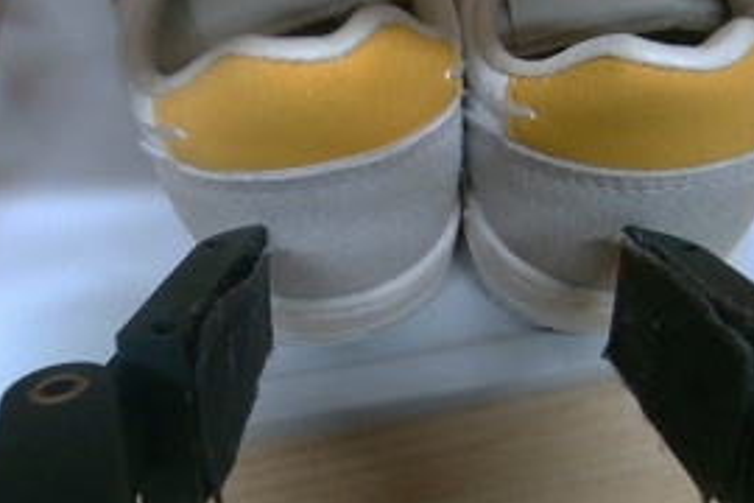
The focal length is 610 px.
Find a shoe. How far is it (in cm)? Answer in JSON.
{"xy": [283, 9], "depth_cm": 11.2}
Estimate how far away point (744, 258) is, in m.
0.149
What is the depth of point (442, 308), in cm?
14.3
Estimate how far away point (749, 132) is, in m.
0.104
